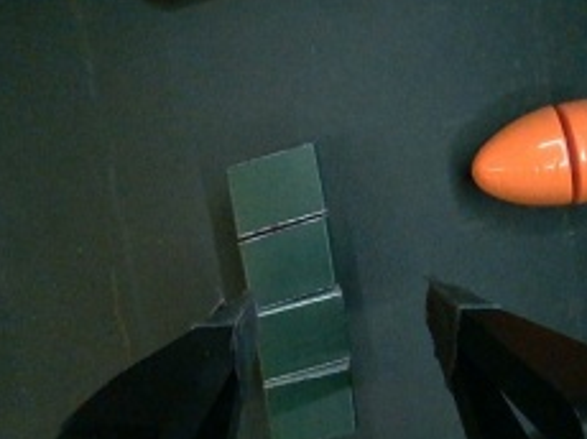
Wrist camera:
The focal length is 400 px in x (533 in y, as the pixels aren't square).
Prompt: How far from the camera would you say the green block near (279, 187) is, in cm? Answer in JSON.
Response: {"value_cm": 15.6}

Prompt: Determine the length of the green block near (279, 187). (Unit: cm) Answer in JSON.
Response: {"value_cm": 3.3}

